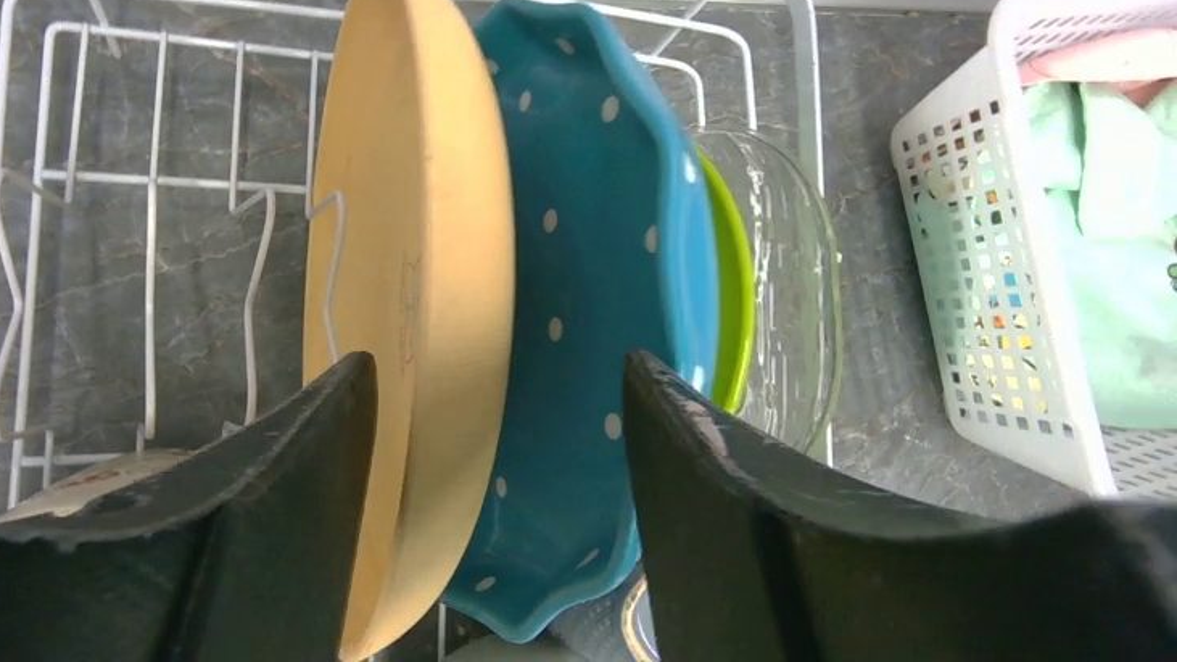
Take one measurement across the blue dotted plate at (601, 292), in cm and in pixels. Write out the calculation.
Physical span ≈ 14.8 cm
Edges: (574, 604), (605, 19)
Apparent span = √((605 − 574)² + (604 − 19)²) = 586 px
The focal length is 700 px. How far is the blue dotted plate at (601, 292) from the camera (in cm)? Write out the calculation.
Distance = focal length × physical span ÷ apparent span = 700 × 14.8 ÷ 586 = 17.7 cm
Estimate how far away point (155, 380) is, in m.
0.29
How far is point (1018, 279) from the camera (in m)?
0.33
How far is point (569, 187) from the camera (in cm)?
18.2
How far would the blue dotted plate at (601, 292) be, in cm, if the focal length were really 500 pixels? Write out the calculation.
Distance = focal length × physical span ÷ apparent span = 500 × 14.8 ÷ 586 = 12.6 cm
